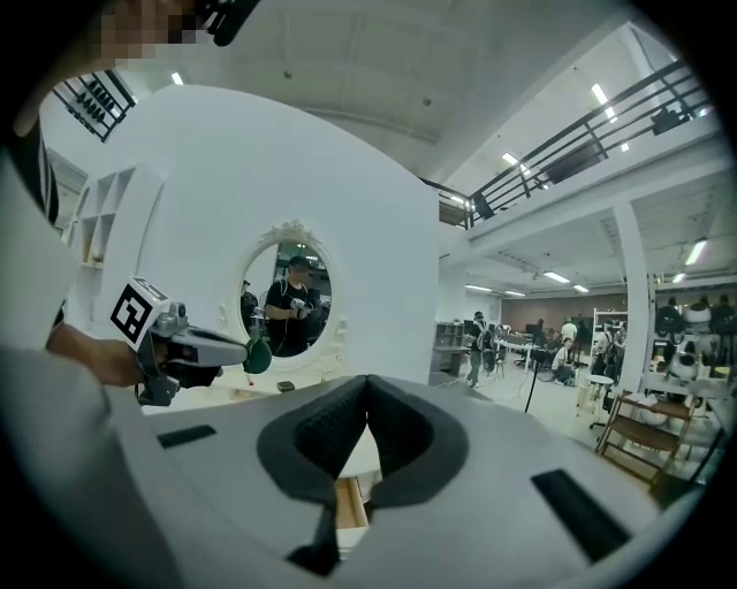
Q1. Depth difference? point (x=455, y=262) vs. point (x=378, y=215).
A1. Point (x=455, y=262) is 108.3 inches farther back.

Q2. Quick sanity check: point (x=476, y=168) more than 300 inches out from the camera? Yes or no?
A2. No

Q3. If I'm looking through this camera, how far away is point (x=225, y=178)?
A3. About 27.9 inches.

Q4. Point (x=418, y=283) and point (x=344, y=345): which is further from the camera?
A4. Point (x=418, y=283), it's more distant.

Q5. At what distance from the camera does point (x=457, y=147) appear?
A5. It's about 129.0 inches away.

